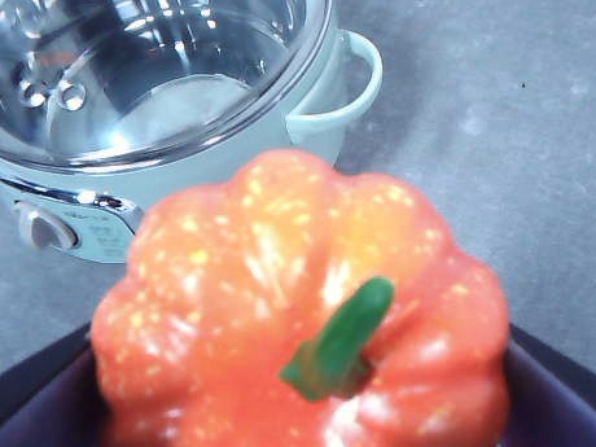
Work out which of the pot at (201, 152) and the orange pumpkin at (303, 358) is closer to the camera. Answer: the orange pumpkin
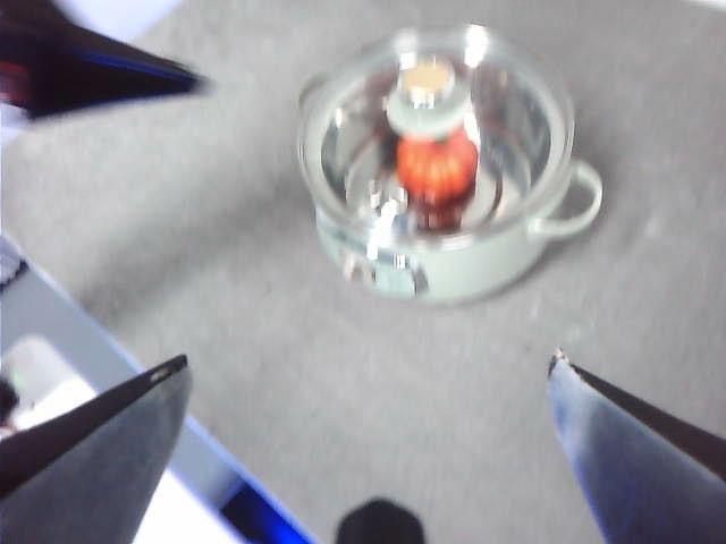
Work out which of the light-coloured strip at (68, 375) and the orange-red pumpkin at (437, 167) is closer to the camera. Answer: the orange-red pumpkin
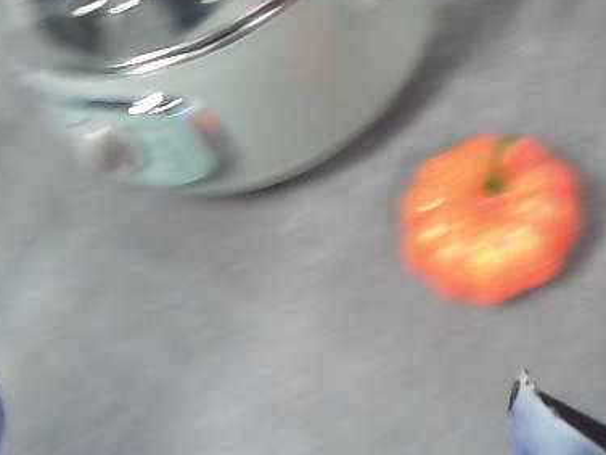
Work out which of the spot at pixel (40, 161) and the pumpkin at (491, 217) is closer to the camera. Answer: the pumpkin at (491, 217)
